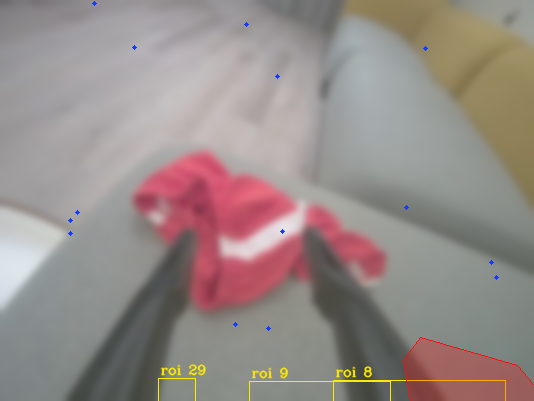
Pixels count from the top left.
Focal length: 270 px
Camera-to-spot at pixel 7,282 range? The camera is separated from the spot at pixel 7,282 by 44.9 cm.
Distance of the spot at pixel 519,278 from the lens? Looking through the camera, the spot at pixel 519,278 is about 47.2 cm away.
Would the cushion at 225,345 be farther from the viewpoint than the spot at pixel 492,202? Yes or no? no
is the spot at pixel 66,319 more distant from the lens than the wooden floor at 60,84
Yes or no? no
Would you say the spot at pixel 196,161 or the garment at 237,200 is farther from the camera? Of the two, the spot at pixel 196,161 and the garment at 237,200, the farther is the spot at pixel 196,161.
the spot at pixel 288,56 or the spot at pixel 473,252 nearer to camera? Measured from the camera, the closer of the spot at pixel 288,56 and the spot at pixel 473,252 is the spot at pixel 473,252.
